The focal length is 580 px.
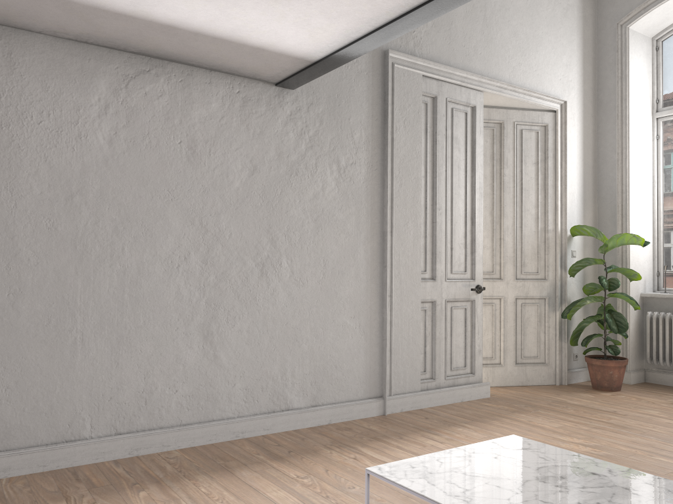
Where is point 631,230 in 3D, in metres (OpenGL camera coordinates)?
(3.08, 0.28, -6.08)

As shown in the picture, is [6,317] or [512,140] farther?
[512,140]

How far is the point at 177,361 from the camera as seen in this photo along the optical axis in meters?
3.71

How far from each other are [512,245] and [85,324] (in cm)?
411

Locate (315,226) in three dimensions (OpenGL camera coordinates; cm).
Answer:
(-16, 23, -432)

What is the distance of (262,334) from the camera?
4057 millimetres

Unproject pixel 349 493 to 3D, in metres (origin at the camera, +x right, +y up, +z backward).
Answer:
(0.07, -1.21, -2.96)

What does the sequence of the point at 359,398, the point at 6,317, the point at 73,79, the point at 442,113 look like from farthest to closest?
the point at 442,113 > the point at 359,398 > the point at 73,79 > the point at 6,317

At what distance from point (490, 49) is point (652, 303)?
315cm

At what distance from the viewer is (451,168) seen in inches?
204

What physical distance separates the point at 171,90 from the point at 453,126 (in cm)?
256

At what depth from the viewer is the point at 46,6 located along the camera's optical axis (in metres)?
2.95

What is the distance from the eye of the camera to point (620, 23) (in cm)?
617

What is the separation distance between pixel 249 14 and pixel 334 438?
8.86ft

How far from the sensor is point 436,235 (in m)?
5.03

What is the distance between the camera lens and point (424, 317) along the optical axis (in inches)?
196

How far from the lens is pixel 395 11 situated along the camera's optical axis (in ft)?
9.74

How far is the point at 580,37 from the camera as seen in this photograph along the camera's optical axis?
6249 millimetres

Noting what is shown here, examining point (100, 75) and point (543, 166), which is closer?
point (100, 75)

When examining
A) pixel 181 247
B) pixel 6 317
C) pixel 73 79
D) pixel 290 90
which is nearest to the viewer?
pixel 6 317

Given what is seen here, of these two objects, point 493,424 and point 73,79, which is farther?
point 493,424

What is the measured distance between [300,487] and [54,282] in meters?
1.79

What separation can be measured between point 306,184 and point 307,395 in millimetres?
1547
